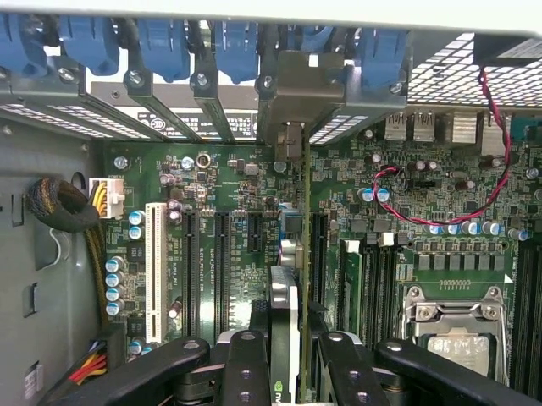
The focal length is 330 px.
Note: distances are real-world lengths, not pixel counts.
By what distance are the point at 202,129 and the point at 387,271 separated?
149mm

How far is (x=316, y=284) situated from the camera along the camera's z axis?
21.6 cm

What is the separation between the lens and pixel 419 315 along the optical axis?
220 mm

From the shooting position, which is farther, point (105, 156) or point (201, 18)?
point (105, 156)

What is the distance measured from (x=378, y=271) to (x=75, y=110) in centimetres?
19.0

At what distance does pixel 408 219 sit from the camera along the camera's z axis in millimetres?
213

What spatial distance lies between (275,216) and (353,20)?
0.16 meters

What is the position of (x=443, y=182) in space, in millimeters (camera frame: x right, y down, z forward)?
(114, -16, 219)

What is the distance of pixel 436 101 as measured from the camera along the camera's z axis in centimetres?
17.6

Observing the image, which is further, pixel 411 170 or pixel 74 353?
pixel 411 170

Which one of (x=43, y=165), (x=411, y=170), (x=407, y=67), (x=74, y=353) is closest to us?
(x=407, y=67)

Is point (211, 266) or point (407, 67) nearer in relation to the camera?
point (407, 67)

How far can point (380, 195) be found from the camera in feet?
0.70

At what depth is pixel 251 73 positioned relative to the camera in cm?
9.7

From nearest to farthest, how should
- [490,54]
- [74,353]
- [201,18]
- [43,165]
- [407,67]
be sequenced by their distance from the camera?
[201,18], [490,54], [407,67], [43,165], [74,353]

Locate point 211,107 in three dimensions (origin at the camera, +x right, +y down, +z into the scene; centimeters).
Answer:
(-2.1, -3.5, 11.8)

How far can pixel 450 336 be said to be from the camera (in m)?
0.22

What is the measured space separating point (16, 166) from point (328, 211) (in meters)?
0.17

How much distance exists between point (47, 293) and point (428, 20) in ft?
0.63

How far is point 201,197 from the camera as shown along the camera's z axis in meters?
0.21

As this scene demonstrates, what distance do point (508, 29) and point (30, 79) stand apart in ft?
0.40

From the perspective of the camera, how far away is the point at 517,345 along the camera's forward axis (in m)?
0.23

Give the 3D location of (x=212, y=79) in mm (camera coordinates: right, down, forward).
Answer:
(-18, -39, 102)
